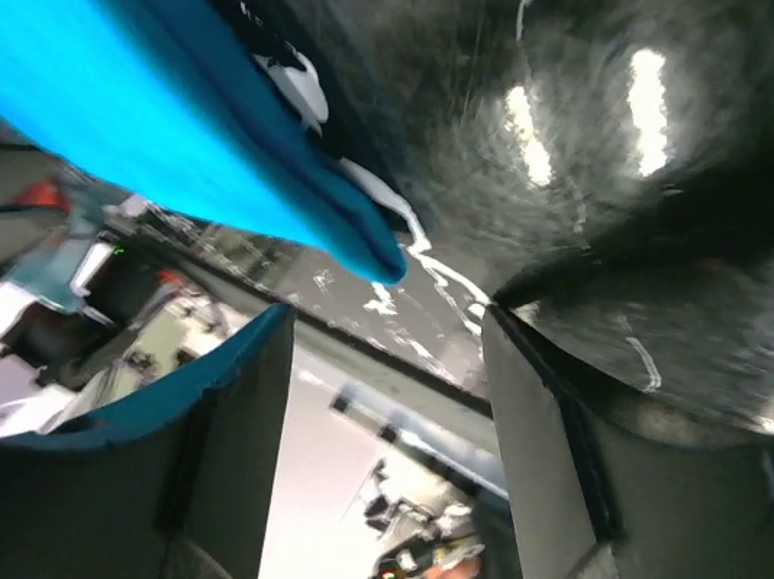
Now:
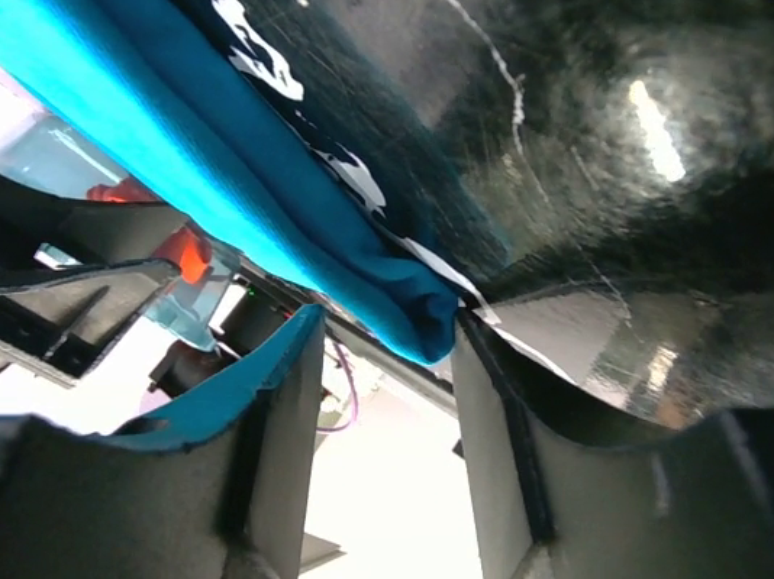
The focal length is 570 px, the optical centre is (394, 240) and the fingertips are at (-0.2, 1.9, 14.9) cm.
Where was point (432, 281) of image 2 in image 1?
[369, 205]
